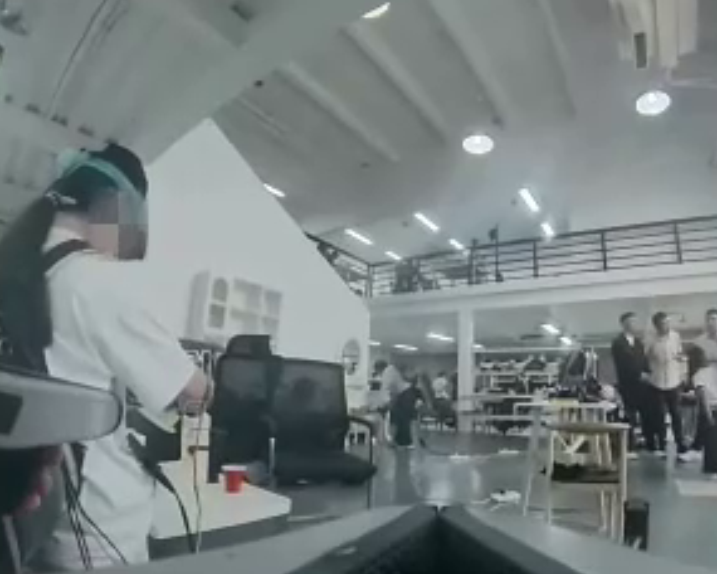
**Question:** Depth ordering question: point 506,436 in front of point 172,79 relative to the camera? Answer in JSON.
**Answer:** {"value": false}

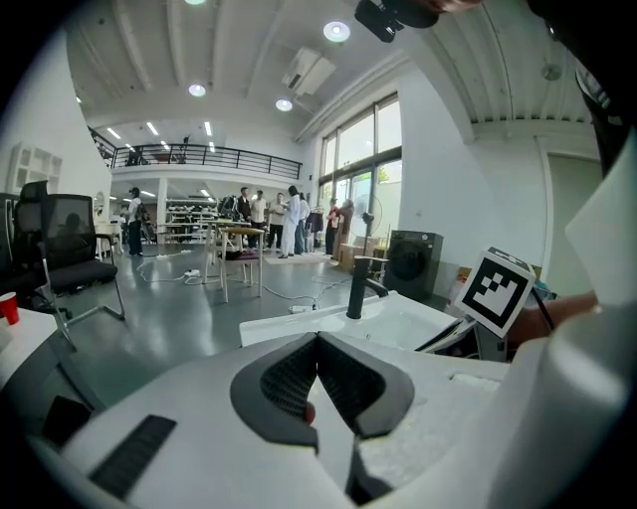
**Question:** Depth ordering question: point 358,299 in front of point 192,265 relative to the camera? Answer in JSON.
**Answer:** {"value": true}

